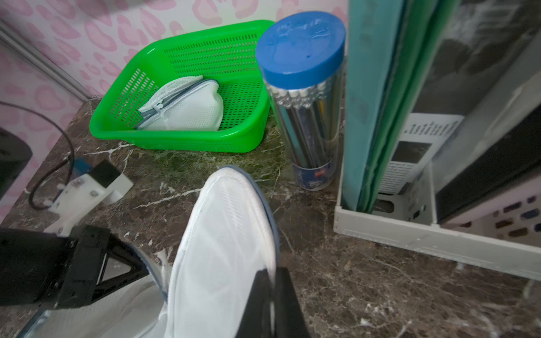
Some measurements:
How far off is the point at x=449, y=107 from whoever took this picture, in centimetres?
Around 14 centimetres.
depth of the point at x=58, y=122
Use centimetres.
Around 61 centimetres.
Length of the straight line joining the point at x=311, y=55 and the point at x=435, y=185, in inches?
Around 6 inches.
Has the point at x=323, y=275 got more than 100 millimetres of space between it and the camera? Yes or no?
Yes.
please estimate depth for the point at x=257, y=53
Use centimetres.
Around 15 centimetres.
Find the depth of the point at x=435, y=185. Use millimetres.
Around 184 millimetres.
